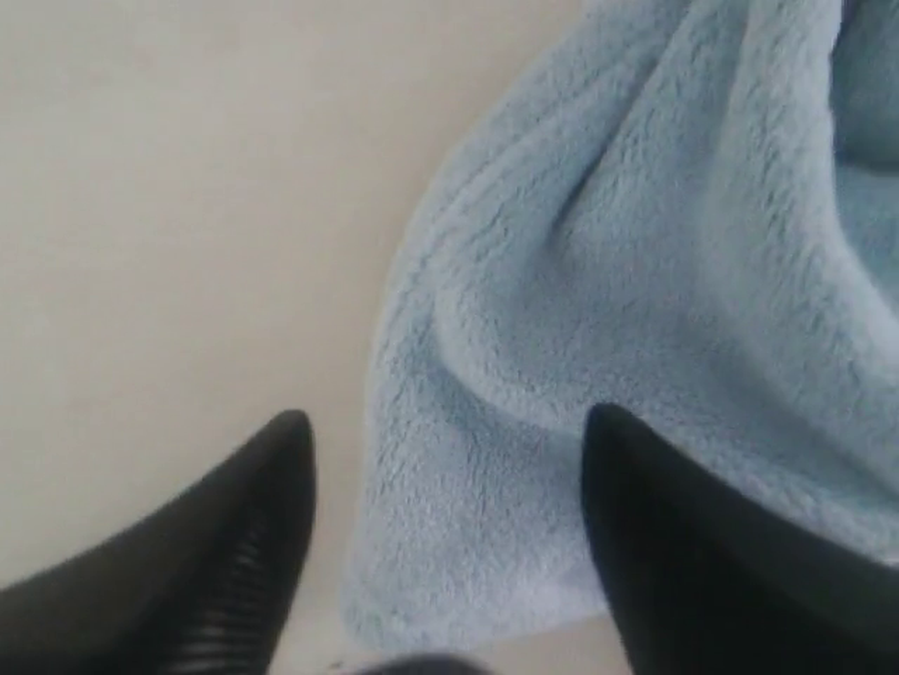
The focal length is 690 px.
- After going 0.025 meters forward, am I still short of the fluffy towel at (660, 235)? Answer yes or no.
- yes
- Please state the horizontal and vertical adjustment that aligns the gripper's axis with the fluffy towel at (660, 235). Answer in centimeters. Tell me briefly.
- You'd move 4.9 centimeters to the right and 3.0 centimeters up.
